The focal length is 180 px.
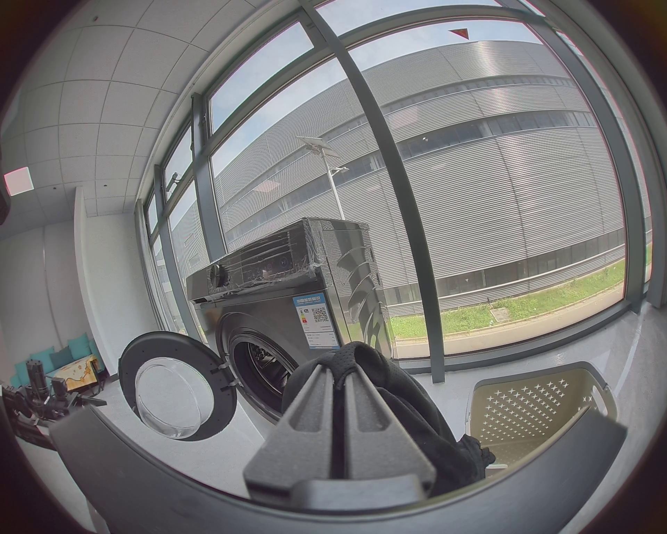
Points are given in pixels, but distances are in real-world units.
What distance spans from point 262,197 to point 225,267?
0.93 meters

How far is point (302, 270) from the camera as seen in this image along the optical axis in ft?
0.95

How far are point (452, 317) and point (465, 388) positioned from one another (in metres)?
0.35

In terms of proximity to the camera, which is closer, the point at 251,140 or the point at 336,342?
the point at 336,342

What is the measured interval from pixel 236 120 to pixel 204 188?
648 millimetres

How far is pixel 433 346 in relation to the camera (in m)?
0.72

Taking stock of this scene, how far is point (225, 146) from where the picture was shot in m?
1.28

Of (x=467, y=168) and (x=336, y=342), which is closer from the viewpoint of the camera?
(x=336, y=342)

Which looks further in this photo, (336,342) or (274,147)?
(274,147)

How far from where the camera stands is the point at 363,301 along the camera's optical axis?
43.7cm

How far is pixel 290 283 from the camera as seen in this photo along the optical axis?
313mm

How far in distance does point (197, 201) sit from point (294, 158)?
1.00 metres

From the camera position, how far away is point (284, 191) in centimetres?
106.3

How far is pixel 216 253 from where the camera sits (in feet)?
4.45

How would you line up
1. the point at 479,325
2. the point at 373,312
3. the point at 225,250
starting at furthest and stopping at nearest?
1. the point at 225,250
2. the point at 479,325
3. the point at 373,312

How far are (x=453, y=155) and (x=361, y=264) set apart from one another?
26.27 inches

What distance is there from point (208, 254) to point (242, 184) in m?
0.64

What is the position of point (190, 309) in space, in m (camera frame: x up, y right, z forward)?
(-0.600, -2.000, 2.069)

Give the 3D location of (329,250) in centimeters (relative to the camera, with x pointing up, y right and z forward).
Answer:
(2.9, -0.8, 32.7)

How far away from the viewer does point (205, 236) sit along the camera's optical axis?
130.7 centimetres

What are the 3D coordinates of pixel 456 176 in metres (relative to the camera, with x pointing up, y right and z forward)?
(0.387, 0.526, 0.636)

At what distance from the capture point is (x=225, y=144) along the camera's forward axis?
4.174ft

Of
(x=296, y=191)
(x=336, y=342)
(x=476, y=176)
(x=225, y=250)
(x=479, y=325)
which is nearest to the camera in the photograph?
(x=336, y=342)
